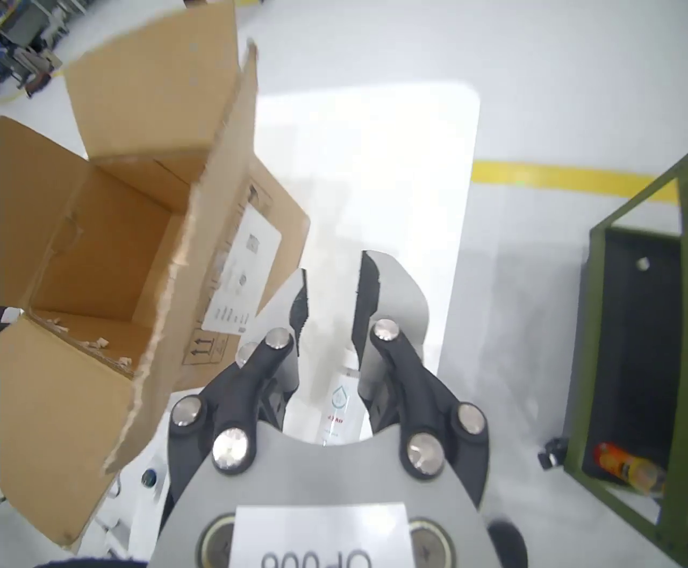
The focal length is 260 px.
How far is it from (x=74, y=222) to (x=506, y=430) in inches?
43.43

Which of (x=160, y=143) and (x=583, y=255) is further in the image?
(x=583, y=255)

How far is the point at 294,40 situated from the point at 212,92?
70.24 inches

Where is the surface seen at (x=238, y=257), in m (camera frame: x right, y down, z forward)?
(-0.102, -0.016, 0.270)

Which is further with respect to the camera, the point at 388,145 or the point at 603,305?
the point at 603,305

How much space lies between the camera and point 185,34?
21.7cm

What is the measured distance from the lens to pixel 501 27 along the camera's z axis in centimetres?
111.4

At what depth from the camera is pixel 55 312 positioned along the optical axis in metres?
0.349

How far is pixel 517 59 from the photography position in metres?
1.046

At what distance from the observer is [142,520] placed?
0.630 m

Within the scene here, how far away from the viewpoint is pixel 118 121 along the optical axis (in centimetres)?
28.1

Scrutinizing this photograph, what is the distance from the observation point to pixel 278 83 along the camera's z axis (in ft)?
4.706

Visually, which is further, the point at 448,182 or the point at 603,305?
the point at 603,305

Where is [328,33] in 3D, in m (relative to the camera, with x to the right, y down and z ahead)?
(-0.049, -1.405, 1.432)

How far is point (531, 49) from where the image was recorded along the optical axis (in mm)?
1039

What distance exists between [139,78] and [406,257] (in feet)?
1.158

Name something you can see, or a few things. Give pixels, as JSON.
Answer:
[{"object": "orange bottle", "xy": [625, 466]}, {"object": "green metal cart", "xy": [629, 345]}]

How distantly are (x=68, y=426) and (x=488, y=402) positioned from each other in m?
0.928
